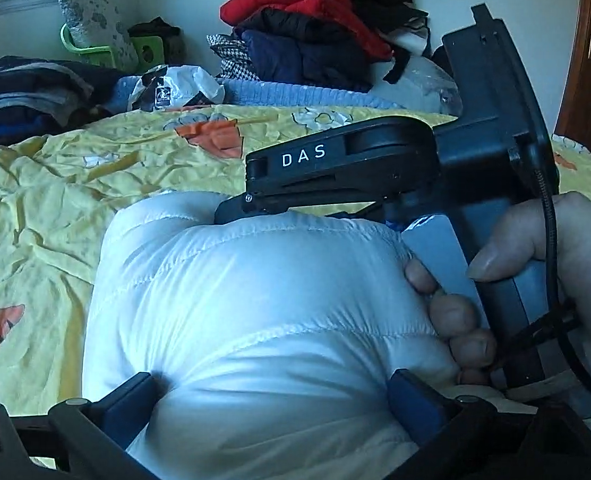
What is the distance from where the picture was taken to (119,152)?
1.457ft

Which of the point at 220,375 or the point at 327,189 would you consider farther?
the point at 327,189

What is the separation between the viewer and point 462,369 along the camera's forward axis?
0.486 feet

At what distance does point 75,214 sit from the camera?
12.53 inches

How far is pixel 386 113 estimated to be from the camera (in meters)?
0.661

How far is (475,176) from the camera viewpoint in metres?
0.148

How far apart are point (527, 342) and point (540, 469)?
0.307 ft

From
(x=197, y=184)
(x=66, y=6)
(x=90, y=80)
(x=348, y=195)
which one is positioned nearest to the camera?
(x=348, y=195)

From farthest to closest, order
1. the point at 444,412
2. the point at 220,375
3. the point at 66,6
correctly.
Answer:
the point at 66,6
the point at 220,375
the point at 444,412

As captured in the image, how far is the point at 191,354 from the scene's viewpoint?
12.8 centimetres

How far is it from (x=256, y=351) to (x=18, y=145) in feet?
1.639

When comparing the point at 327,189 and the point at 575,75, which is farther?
the point at 575,75

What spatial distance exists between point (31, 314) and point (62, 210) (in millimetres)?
133

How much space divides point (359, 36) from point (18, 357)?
1578 millimetres

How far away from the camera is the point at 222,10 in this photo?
1586 millimetres

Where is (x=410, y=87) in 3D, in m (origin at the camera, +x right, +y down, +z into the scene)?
(0.487, -0.653, 1.554)

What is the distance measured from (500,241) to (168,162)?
36.6cm

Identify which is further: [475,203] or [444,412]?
[475,203]

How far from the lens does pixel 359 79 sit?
149.3cm

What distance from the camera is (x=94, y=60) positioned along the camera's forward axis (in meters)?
1.632

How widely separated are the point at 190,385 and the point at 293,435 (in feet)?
0.124

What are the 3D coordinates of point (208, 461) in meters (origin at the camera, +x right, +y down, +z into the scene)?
(-0.026, 0.065, 0.103)

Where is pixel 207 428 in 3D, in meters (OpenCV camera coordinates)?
(-0.027, 0.057, 0.109)
